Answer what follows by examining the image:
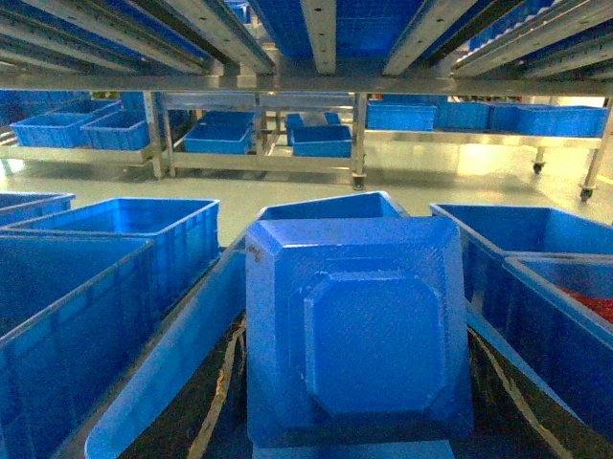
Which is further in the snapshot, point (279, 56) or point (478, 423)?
point (279, 56)

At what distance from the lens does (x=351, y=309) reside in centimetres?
6.6

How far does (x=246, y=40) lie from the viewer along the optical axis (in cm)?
63.7

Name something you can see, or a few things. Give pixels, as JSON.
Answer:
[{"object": "steel rack", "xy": [259, 159]}]

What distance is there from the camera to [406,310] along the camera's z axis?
0.221 ft

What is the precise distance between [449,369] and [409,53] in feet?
2.212

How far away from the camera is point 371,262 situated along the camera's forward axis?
68 mm

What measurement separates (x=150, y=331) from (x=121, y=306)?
0.394 ft

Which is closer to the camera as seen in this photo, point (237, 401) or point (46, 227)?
point (237, 401)

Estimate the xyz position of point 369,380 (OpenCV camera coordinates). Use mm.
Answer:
(9, 25, 67)

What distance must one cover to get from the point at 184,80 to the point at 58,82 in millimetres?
331

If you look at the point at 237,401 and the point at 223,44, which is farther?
the point at 223,44

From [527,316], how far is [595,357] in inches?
5.38

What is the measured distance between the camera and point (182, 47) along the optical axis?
76.4cm

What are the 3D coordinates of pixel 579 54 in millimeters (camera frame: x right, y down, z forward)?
(453, -315, 659)

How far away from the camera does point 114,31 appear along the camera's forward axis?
1.767 feet

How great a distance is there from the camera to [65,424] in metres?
0.435

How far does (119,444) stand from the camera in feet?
0.809
